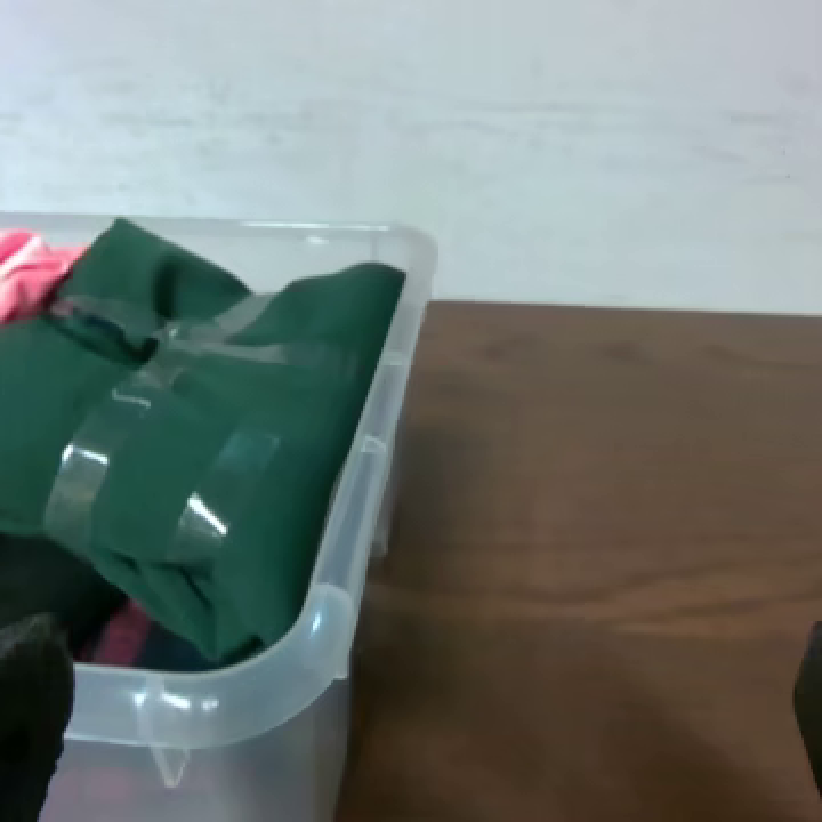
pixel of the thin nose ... Not found.
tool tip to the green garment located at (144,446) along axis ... 11 centimetres.
